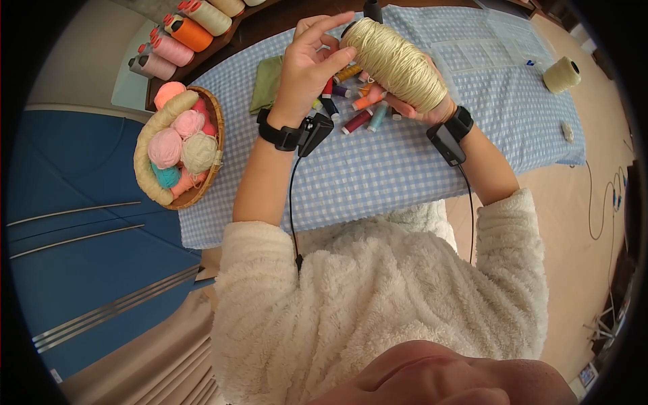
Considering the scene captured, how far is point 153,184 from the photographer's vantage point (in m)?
0.34

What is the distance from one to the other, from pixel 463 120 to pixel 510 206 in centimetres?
14.8

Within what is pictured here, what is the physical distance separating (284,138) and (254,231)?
140 millimetres

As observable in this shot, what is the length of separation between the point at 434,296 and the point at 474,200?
0.665ft

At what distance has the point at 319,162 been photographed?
366 millimetres

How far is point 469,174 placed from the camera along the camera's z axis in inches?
10.87

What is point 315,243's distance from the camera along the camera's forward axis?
1.947 feet

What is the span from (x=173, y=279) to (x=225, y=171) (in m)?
0.87

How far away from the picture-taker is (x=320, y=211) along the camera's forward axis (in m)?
0.38

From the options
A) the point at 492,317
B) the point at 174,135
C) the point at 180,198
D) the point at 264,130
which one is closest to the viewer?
the point at 492,317

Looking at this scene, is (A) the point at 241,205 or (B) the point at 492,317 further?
(A) the point at 241,205

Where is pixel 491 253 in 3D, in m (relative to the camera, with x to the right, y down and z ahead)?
(0.247, 0.059, 0.229)

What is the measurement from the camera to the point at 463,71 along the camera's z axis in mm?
270

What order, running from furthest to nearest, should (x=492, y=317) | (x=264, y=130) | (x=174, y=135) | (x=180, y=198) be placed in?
(x=180, y=198) > (x=174, y=135) > (x=264, y=130) > (x=492, y=317)

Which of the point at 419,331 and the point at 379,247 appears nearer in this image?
the point at 419,331

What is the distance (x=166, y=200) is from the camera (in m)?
0.38

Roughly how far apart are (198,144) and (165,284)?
37.58 inches

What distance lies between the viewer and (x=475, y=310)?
16.8 cm

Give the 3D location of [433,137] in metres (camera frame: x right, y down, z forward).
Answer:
(0.149, -0.104, 0.245)

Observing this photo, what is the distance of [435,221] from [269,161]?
1.477ft

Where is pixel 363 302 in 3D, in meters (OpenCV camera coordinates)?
(0.047, 0.107, 0.230)

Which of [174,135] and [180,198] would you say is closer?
[174,135]

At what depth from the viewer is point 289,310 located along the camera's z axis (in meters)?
0.20
